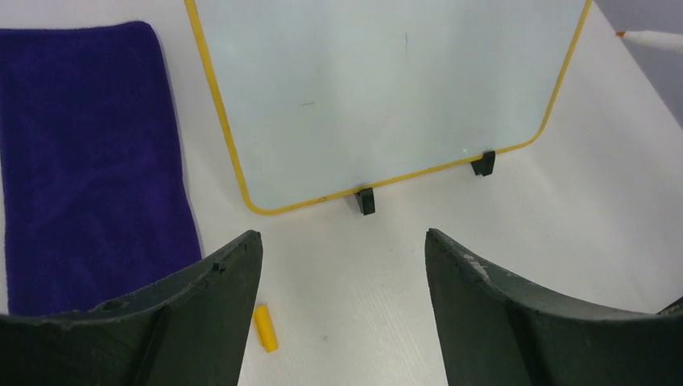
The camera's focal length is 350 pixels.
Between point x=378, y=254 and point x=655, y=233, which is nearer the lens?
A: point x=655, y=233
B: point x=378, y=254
B

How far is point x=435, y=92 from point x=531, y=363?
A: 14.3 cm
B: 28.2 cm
B

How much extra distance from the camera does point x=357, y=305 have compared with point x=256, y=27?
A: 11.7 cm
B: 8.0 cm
A

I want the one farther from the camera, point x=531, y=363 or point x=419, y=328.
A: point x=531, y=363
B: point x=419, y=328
B

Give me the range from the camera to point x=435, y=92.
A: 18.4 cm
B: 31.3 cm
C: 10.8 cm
B

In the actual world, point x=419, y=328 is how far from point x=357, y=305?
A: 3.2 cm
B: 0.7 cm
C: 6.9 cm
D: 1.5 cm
C

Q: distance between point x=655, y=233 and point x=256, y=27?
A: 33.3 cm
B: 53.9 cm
B

